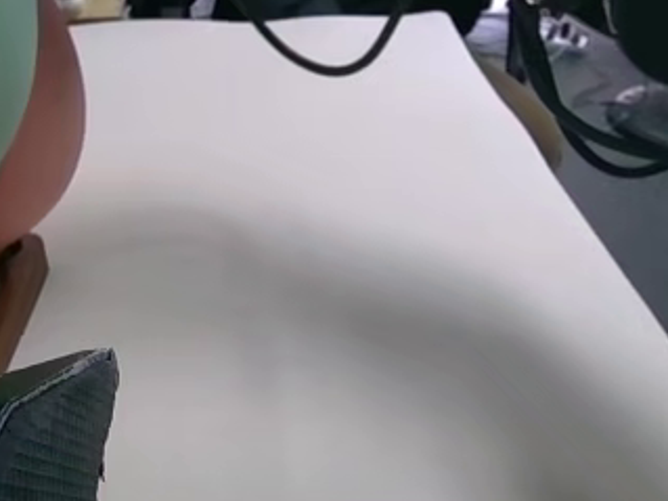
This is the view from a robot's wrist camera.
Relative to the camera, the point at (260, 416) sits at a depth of 33 centimetres.
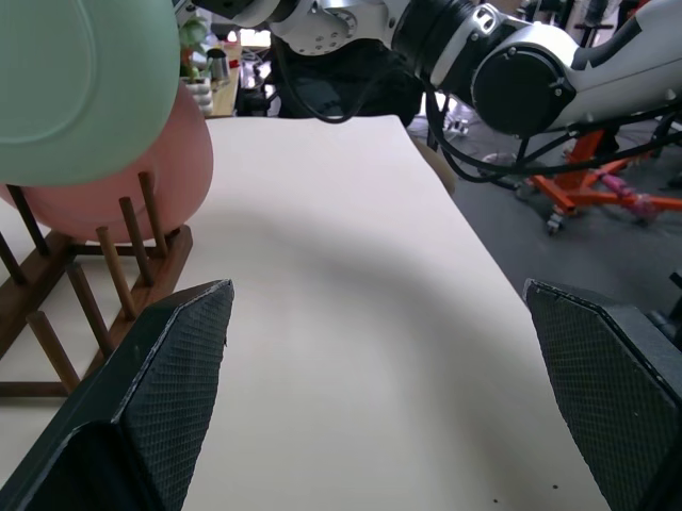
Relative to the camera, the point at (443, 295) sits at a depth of 36 centimetres.
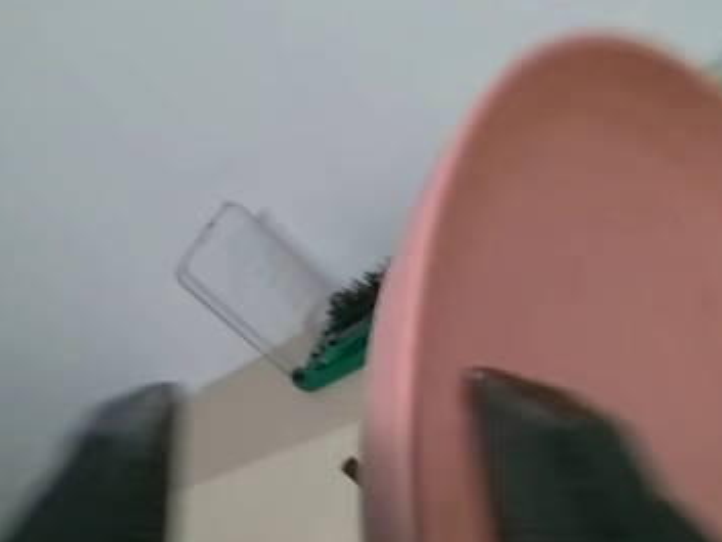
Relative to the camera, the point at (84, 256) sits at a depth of 86 centimetres.
